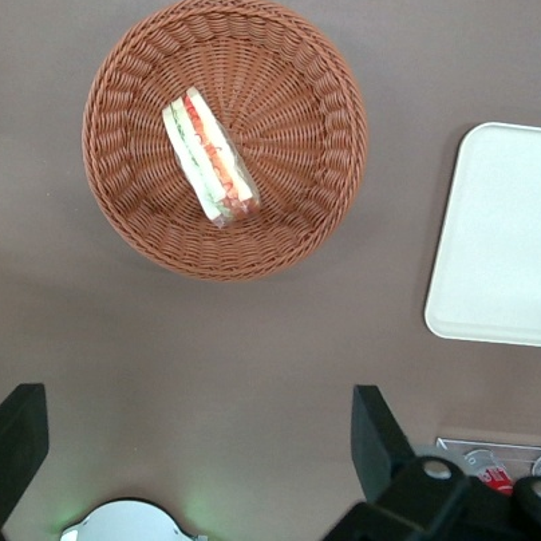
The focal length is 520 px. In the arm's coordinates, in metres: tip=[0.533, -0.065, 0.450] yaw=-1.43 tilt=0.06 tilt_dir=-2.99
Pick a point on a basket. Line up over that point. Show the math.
Basket: at (275, 82)
Spot straight below the gripper: (226, 205)
Gap right in the image ≈ 0.051 m
Gap up in the image ≈ 0.113 m
Image right, in the arm's axes = (cos(yaw), sin(yaw)) = (cos(-1.43), sin(-1.43)) = (0.140, -0.990)
Image up, in the arm's axes = (-sin(yaw), cos(yaw)) = (0.990, 0.140)
Move = gap right · image right + gap up · image up = 0.051 · (0.140, -0.990) + 0.113 · (0.990, 0.140) = (0.119, -0.035) m
Target = tip + move = (0.533, -0.065) + (0.119, -0.035) = (0.652, -0.100) m
Distance to move = √(0.119² + (-0.035)²) = 0.124 m
Lined up to begin with (within 0.02 m)? 0.124 ≥ 0.02, so no
